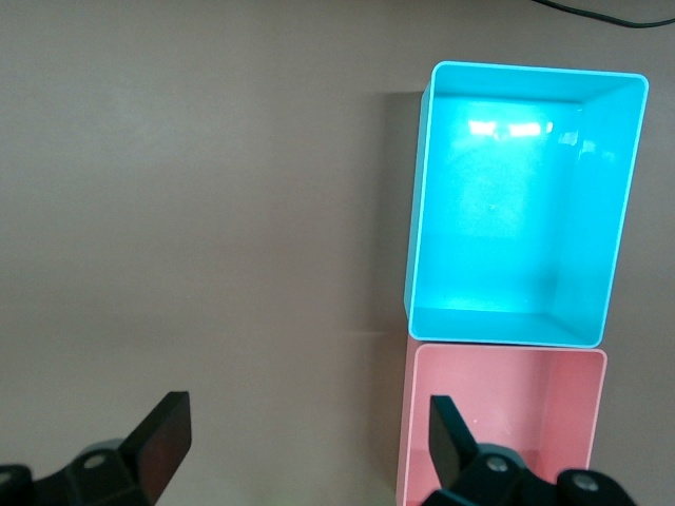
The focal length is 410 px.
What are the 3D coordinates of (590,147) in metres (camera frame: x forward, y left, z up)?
(0.528, -0.326, 0.141)

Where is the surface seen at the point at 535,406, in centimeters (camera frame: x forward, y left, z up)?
(61.9, -29.8, -23.2)

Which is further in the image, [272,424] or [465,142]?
[272,424]

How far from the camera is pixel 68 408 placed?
2.032ft

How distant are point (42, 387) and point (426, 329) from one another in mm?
578

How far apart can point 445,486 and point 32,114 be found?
0.661 m

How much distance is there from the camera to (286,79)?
534 millimetres

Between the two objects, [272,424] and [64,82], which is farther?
[272,424]

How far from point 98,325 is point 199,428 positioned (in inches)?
8.57

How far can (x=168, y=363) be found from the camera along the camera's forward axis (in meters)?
0.607

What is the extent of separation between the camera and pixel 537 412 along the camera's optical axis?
621 mm

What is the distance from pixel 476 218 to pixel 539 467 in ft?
1.320

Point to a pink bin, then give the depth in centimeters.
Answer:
[506, 421], 62.4 centimeters

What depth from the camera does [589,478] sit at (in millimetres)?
95

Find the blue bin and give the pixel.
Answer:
(522, 212)

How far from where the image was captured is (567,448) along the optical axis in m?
0.561

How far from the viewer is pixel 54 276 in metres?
0.581

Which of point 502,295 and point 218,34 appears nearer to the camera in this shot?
point 218,34

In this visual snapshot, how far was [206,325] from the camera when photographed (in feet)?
1.955
